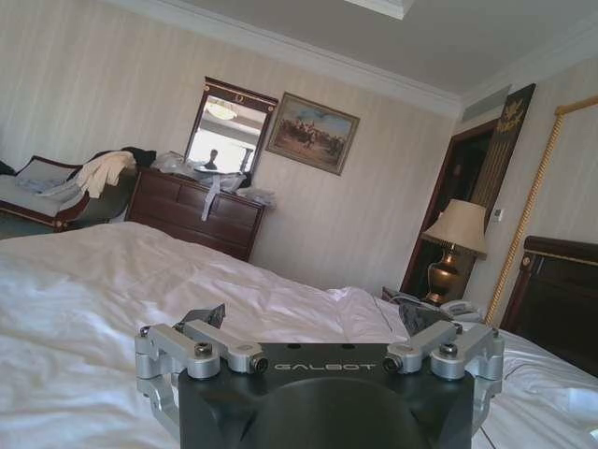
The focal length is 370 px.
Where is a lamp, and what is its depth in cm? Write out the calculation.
Pixel: (458, 229)
Edge pixels: (453, 199), (453, 283)
Span in the image = 283 - 199 = 84 px
Physical span ~ 57.1 cm
Depth = focal length * physical span / span in the image = 370 * 57.1 / 84 = 251.5 cm
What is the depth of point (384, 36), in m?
3.037
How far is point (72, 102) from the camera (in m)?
3.661
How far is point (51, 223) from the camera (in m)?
2.966
